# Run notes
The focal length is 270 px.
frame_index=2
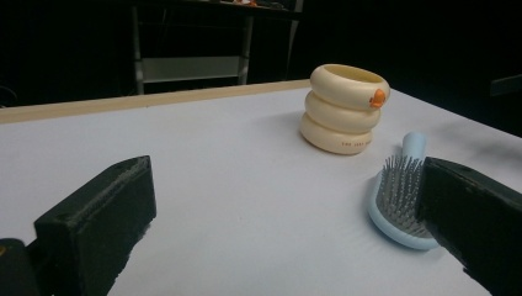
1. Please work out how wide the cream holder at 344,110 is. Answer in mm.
Around 98 mm.
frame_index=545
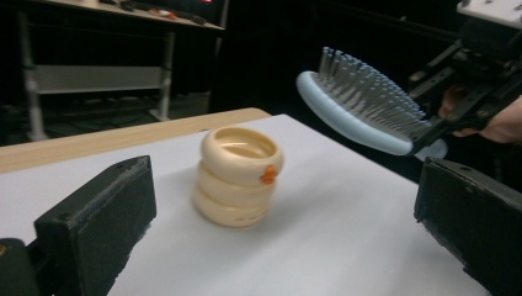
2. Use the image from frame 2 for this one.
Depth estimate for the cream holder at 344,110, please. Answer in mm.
Around 327 mm.
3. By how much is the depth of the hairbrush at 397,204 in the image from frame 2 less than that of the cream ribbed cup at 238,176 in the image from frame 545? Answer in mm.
47 mm.
